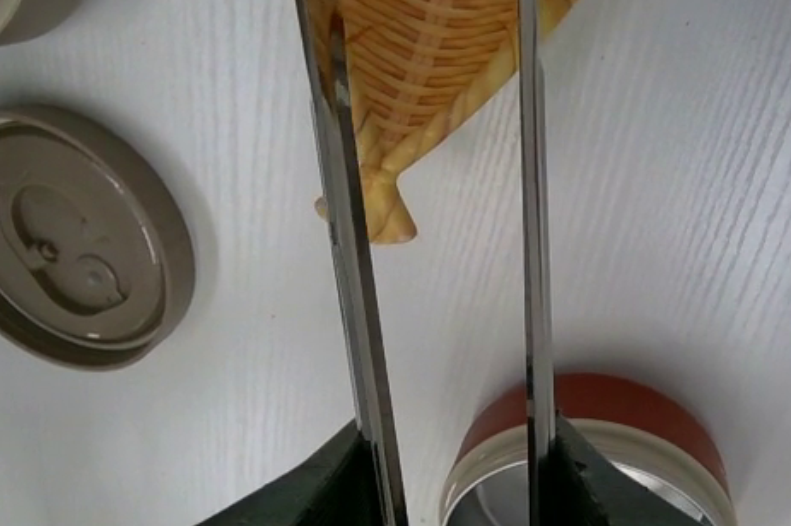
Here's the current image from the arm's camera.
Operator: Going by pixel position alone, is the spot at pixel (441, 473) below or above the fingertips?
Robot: Below.
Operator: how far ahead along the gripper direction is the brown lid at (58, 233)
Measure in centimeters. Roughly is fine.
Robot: About 13 cm.
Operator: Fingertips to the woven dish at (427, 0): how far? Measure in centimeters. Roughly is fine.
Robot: About 12 cm.
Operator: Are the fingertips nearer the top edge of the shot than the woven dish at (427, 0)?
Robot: No.
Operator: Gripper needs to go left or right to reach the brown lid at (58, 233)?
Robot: Left.
